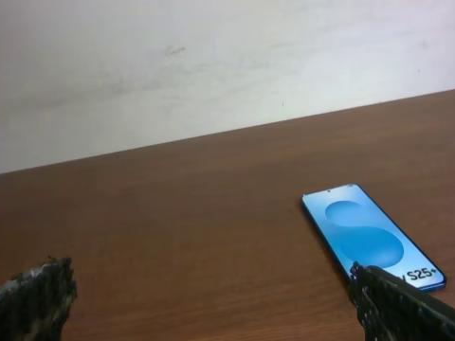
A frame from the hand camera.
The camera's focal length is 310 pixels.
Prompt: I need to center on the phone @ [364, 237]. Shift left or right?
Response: The phone @ [364, 237]? right.

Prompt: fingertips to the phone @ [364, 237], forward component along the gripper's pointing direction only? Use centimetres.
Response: Roughly 17.9 cm ahead of the tips.

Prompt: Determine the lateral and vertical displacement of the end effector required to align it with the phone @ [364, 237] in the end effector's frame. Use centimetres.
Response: Shift 14.8 cm right and 12.5 cm down.

